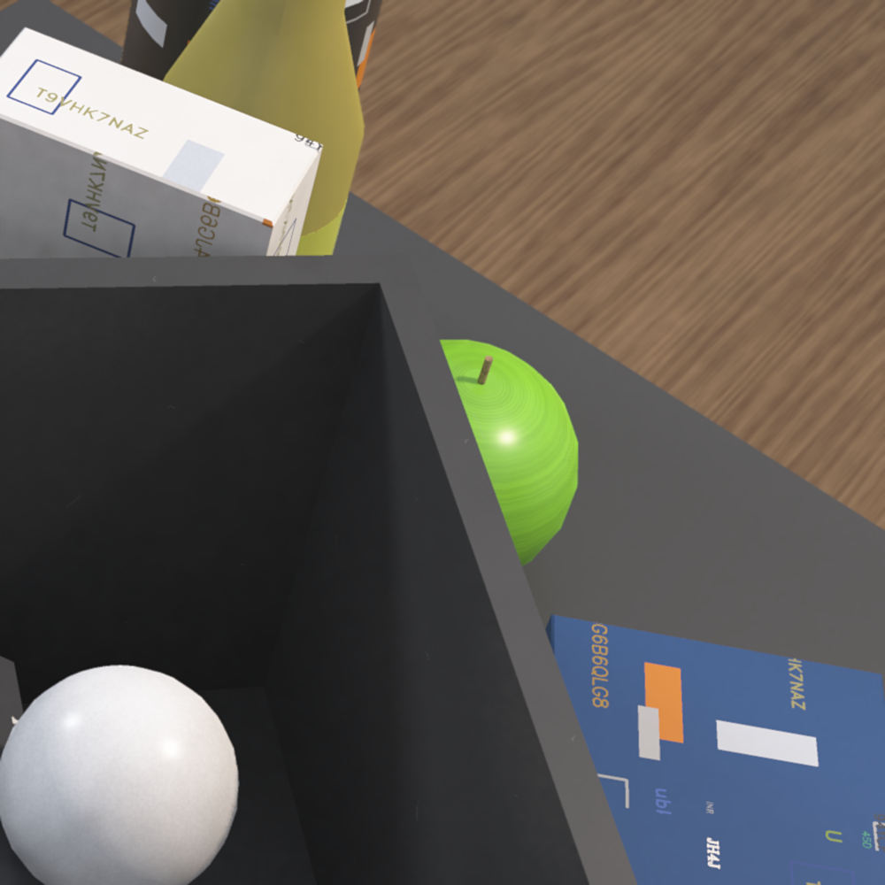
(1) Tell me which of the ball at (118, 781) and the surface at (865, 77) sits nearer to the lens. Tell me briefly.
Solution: The ball at (118, 781), by the look of it.
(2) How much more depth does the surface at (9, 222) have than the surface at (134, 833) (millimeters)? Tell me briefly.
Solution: My estimate is 87 mm.
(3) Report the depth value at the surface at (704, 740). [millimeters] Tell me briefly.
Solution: Its depth is about 688 mm.
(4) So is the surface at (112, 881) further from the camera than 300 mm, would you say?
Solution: yes
